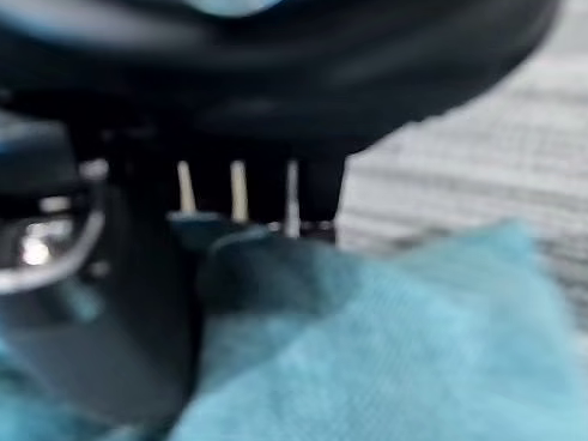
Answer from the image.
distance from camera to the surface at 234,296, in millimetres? about 106 millimetres
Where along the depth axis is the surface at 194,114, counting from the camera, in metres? about 0.06 metres
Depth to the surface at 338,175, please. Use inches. about 4 inches
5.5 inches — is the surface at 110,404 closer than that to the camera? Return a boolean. true
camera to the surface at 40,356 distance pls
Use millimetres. about 59 millimetres
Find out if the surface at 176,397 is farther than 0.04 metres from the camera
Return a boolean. true
